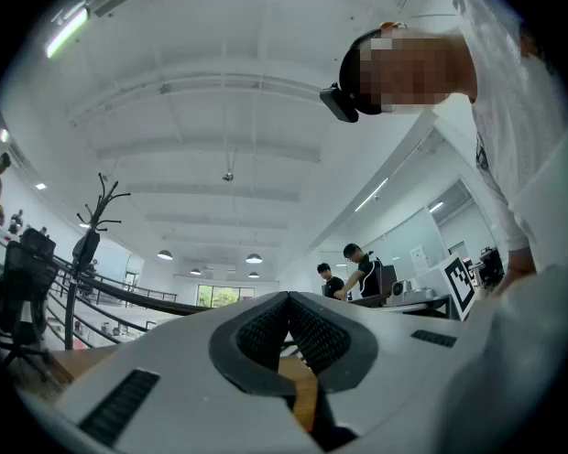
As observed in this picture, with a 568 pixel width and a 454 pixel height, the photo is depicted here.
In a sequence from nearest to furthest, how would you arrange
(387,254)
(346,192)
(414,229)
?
(346,192) → (414,229) → (387,254)

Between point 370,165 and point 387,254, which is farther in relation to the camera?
point 387,254

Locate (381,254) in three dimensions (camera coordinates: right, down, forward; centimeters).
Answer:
(307.9, 86.2, 379.0)

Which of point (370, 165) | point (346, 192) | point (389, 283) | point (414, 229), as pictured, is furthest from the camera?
point (414, 229)

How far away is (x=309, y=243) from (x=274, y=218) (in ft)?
7.38

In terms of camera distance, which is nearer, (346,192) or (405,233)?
(346,192)

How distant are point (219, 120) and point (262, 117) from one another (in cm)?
86.3

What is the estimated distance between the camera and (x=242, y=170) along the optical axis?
11.304 feet

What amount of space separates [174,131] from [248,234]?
15.559 ft

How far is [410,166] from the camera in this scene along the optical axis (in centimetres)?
241.9

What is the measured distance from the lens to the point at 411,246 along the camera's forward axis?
2789 mm

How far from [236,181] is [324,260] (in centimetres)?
393.0

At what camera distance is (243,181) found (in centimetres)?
379.5

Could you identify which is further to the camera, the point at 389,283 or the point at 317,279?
the point at 317,279

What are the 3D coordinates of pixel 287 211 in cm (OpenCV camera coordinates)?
(11.9, -56.8, 515.5)

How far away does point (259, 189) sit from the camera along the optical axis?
4.11 metres

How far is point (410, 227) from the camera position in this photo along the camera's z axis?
9.349 ft

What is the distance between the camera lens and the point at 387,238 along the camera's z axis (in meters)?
3.59

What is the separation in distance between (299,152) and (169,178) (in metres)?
3.75

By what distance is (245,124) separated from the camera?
237.7 cm

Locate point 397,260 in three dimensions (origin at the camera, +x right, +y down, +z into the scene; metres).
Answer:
(3.194, 0.956, 3.201)

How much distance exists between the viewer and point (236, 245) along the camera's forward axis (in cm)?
650.3

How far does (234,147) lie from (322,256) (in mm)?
4347
